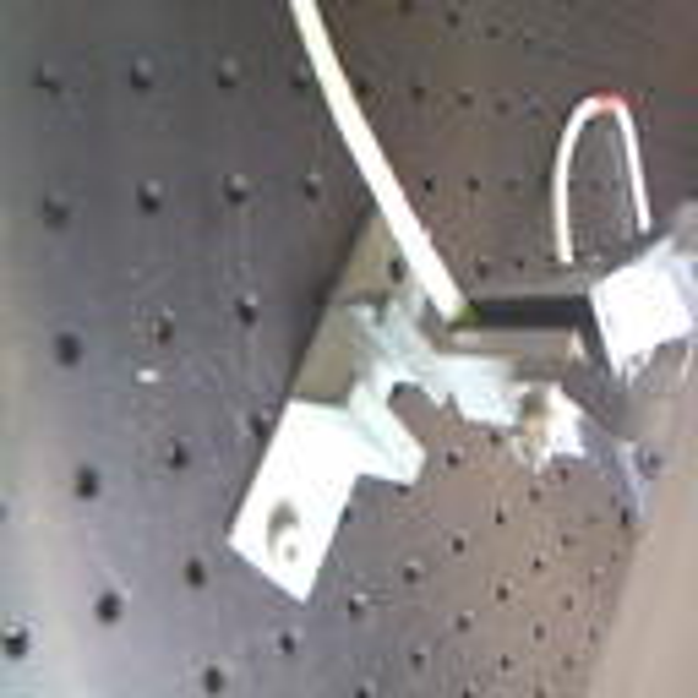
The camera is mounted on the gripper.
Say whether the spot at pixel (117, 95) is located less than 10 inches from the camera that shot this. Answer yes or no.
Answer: yes
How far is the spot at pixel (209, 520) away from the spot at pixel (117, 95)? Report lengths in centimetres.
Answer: 8.5
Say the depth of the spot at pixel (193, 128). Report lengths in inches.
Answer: 5.7
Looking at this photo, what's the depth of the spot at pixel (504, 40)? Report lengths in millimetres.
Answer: 224
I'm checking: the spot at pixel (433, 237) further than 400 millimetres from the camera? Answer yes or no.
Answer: no
